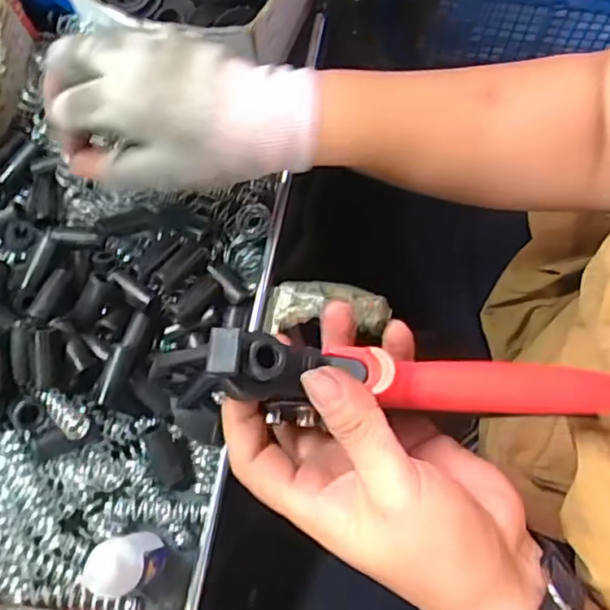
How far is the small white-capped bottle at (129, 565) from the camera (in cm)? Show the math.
Opposite edges: (83, 586), (161, 540)
Physical size ≈ 4.6 cm
Size in pixels = √((161 − 83)² + (586 − 540)²) = 91 px
Focal length ≈ 610 px
Distance = focal length × physical size ÷ size in pixels = 610 × 4.6 ÷ 91 = 30.8 cm
